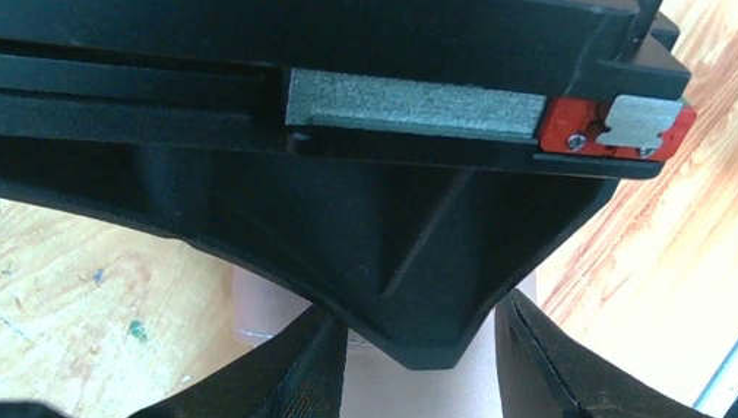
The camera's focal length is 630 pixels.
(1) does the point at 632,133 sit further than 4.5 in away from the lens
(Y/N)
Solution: N
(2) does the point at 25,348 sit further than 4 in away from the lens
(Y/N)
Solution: Y
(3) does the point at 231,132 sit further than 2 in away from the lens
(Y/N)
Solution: Y
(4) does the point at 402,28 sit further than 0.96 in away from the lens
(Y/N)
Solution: Y
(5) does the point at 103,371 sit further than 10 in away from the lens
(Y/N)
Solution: N
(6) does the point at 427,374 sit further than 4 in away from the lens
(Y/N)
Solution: Y
